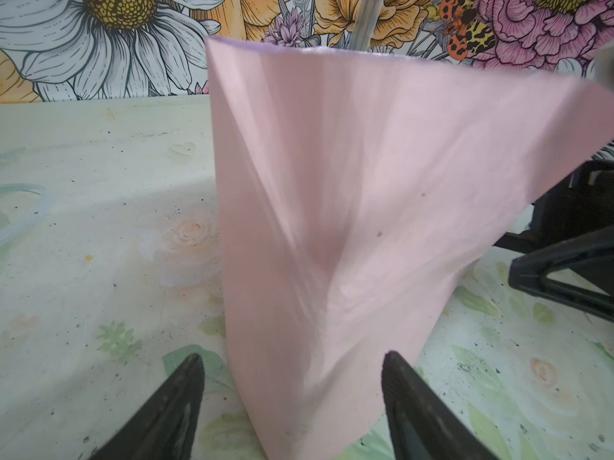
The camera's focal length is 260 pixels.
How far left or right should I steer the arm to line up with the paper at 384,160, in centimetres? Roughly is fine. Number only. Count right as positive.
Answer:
2
